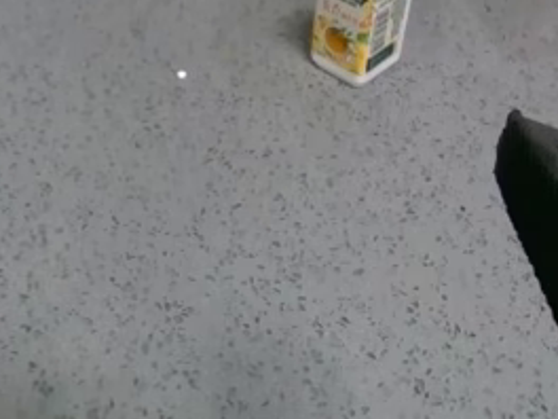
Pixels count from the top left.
i need the depth for the spot at pixel [182, 386]
(in centimeters) Number only.

28.2

How far apart, point to point, are the spot at pixel [360, 314] and the spot at pixel [182, 386] (centimeters)? Number only.

8.4

Under 20 cm from the camera, the spot at pixel [123, 37]?

no

i need the depth for the spot at pixel [136, 189]
(in centimeters) Number only.

35.1

